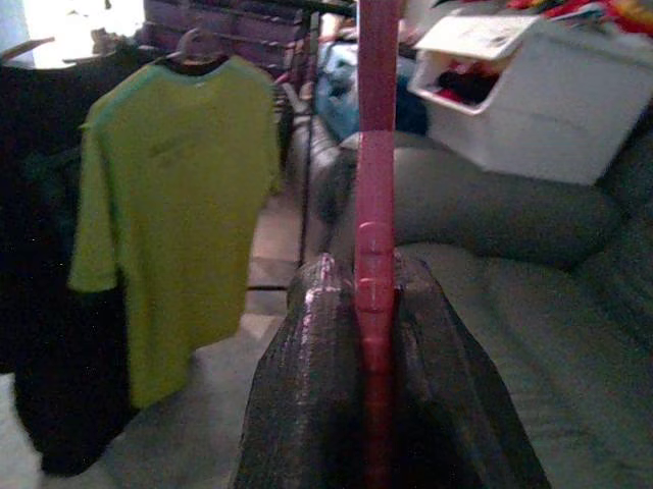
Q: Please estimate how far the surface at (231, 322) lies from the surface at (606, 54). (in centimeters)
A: about 96 cm
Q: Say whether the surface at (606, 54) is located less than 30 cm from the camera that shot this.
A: no
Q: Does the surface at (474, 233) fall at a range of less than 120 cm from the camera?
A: yes
